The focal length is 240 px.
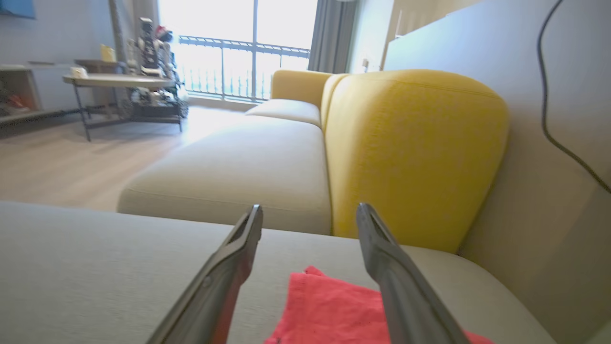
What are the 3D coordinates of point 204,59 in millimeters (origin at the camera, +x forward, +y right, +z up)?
(3622, -1579, 2051)

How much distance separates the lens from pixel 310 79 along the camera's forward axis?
8.598ft

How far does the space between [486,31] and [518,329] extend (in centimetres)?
69.0

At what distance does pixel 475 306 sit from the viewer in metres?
0.35

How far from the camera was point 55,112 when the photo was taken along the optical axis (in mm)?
1992

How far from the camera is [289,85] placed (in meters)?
2.71

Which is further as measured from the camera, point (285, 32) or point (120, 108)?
point (285, 32)

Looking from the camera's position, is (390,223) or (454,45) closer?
(390,223)

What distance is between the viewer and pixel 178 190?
603 mm

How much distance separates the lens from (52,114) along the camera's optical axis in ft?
7.24

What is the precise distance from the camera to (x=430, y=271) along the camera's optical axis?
407mm

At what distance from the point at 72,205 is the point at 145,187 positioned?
81.0cm

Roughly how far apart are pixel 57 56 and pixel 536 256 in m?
3.62

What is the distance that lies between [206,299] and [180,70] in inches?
177.67

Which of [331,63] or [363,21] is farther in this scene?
[331,63]

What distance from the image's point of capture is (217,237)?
0.40m

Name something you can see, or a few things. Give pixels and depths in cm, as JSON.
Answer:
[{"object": "grey cushion", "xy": [95, 267], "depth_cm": 30.4}, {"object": "yellow backrest", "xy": [415, 153], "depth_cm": 48.8}, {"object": "garment", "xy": [329, 310], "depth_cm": 22.4}]

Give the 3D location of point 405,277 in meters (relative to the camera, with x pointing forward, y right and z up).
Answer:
(0.072, 0.031, -0.026)
